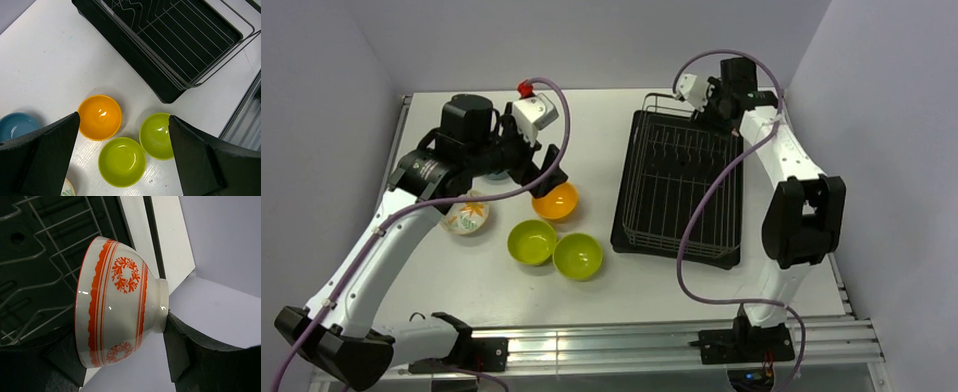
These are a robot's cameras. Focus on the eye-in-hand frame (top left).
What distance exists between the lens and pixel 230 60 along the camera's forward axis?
0.48 meters

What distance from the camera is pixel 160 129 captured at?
1.375 feet

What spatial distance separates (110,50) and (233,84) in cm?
37.9

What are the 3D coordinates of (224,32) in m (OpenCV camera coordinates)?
(0.262, -0.184, 0.438)

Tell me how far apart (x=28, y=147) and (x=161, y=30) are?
1.436 ft

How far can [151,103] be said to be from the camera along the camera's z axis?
17.79 inches

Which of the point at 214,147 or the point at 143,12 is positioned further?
the point at 143,12

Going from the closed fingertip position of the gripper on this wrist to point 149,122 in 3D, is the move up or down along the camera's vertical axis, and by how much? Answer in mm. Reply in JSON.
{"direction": "down", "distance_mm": 41}

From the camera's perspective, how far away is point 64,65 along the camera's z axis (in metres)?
0.47

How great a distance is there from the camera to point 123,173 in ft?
1.33

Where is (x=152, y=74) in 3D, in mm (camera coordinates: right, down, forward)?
(61, -68, 433)

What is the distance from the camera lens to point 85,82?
46.1cm

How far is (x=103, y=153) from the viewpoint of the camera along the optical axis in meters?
0.39

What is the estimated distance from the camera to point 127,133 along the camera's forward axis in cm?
43.6

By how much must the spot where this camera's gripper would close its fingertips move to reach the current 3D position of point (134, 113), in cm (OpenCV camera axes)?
(1.8, 2.2, 29.7)

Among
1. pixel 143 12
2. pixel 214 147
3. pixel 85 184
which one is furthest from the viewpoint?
pixel 143 12

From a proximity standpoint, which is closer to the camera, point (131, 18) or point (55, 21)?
point (131, 18)

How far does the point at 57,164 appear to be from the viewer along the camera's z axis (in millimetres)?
107

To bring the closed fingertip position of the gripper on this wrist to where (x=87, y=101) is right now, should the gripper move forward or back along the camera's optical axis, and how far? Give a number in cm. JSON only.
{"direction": "forward", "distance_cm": 25.1}

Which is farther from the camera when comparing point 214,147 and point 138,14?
point 138,14

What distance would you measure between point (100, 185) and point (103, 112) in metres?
0.19

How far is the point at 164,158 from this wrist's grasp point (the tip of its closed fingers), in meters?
0.27

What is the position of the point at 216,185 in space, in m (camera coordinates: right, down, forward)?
(0.037, 0.037, 0.068)

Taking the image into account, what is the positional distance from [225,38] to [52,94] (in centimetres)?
50.6

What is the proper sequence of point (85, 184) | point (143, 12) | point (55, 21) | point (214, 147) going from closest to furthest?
point (214, 147), point (85, 184), point (143, 12), point (55, 21)

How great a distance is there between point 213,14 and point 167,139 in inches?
14.74

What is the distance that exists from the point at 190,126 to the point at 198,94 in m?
0.38
